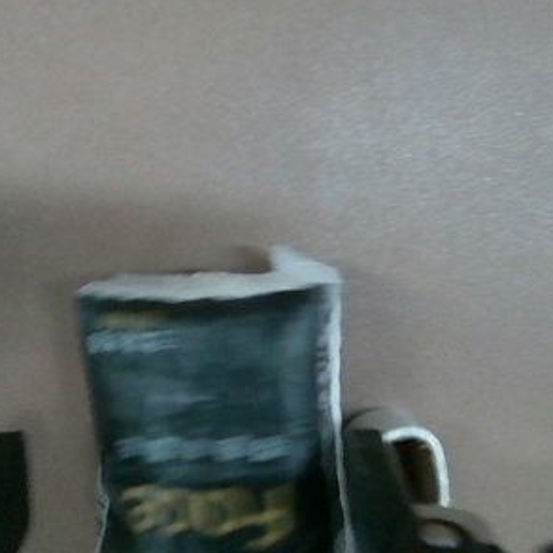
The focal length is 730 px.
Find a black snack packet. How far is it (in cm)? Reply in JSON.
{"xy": [223, 548], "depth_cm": 14.4}
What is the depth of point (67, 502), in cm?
17.3
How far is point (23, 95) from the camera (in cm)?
17.3
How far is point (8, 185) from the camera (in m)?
0.173
